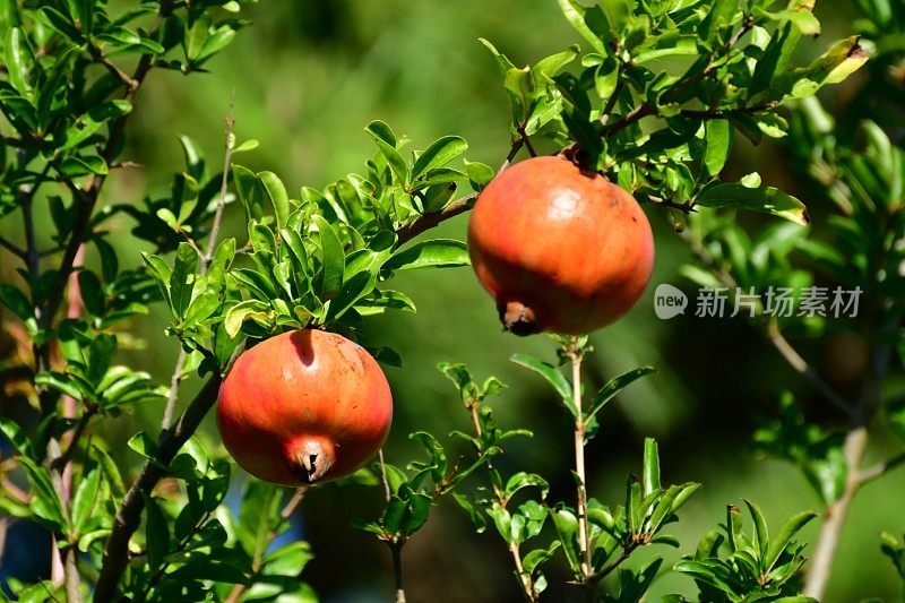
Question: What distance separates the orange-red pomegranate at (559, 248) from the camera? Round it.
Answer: 67 cm

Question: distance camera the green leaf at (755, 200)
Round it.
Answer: 74 cm

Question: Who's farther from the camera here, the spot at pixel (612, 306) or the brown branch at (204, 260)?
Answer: The brown branch at (204, 260)

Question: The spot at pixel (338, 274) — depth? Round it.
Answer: 73 cm

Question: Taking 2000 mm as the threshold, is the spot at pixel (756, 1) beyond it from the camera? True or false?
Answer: False

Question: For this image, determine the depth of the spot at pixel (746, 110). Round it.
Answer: 73 cm

